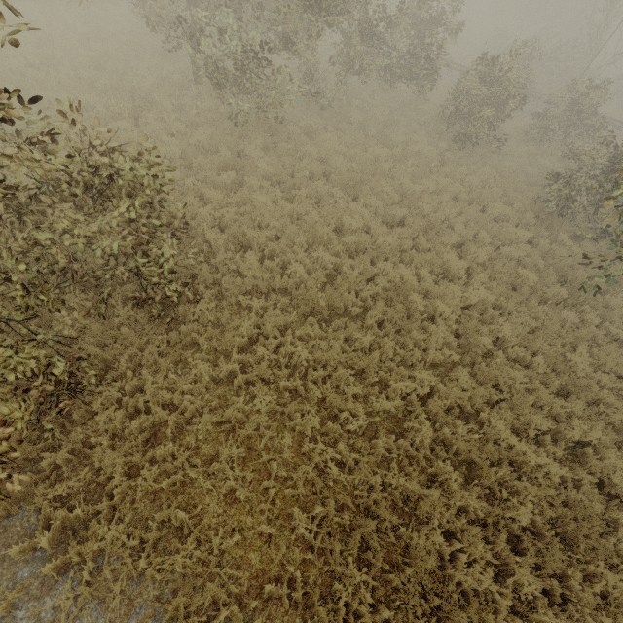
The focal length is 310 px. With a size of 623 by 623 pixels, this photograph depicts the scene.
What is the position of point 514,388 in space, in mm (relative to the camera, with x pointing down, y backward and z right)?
(1822, -7332, 4777)

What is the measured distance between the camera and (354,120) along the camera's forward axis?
14.6m

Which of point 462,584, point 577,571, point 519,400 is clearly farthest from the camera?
point 519,400

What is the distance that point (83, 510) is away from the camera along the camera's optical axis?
463cm

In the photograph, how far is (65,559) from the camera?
161 inches

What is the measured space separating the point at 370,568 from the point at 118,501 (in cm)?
403

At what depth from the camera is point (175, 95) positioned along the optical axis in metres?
12.4

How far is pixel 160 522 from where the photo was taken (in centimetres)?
475

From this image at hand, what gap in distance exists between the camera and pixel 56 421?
202 inches

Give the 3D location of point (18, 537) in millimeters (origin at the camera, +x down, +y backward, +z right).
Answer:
(3082, -4242, -3984)

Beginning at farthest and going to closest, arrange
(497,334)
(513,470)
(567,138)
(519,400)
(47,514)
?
(567,138)
(497,334)
(519,400)
(513,470)
(47,514)

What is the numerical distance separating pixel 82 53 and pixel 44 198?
1424cm

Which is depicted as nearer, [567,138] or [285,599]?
[285,599]

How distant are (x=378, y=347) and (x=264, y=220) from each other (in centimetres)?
492

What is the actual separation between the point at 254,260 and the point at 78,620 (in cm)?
657

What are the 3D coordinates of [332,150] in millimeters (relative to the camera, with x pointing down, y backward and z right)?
(-6356, -12289, 826)

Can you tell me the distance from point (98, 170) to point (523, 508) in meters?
9.00

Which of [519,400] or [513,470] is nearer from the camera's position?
[513,470]

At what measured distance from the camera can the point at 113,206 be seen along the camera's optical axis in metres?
5.23

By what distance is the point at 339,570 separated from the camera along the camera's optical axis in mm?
4516

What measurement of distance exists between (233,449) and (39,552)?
2.73 m

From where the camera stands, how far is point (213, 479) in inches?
206

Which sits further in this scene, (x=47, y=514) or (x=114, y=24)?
(x=114, y=24)
